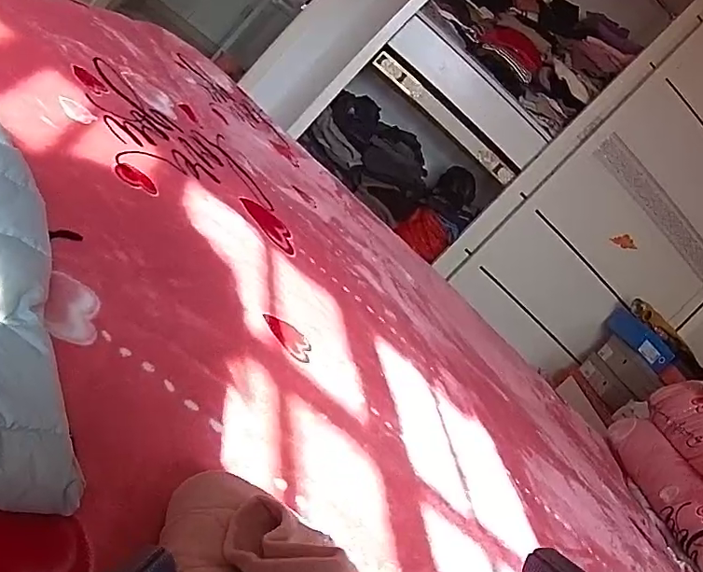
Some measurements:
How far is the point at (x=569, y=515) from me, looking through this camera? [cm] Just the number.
77.1
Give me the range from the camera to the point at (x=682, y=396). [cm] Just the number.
159.8
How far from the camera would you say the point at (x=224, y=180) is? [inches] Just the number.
28.7
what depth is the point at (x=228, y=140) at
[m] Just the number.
0.947
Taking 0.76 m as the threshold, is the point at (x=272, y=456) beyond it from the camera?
no
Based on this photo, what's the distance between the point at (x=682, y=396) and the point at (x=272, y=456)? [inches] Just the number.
60.0
